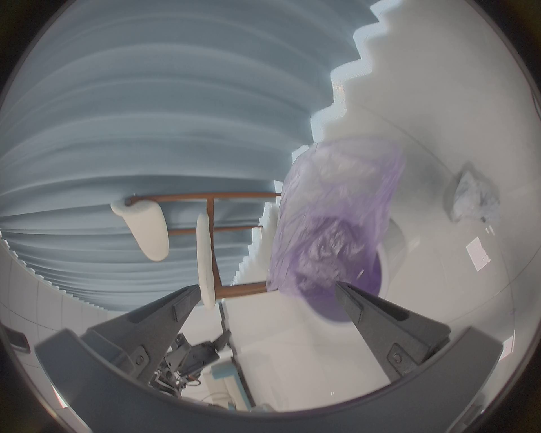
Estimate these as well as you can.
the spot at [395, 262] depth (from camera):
30.4cm
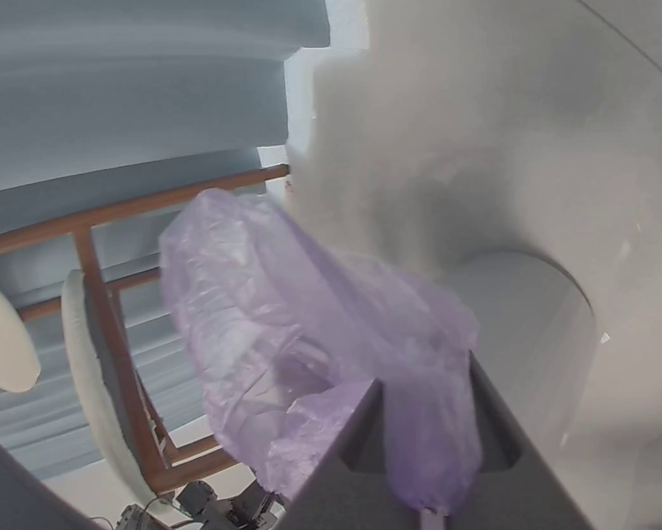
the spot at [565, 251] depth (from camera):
26.6cm
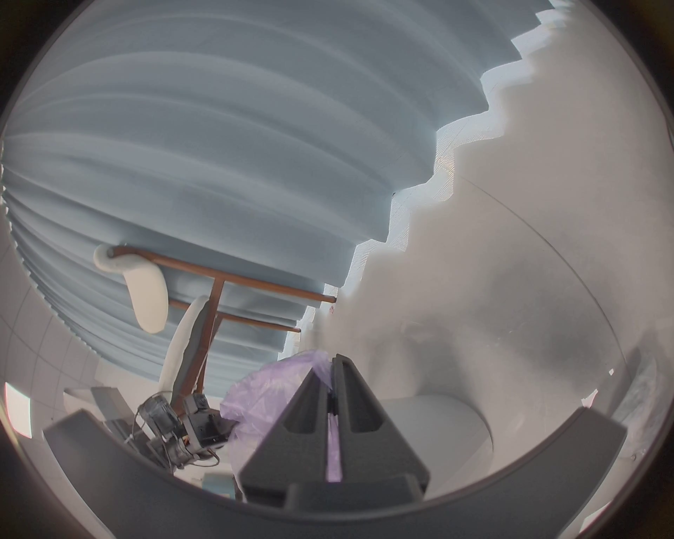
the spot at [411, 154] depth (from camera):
30.1cm
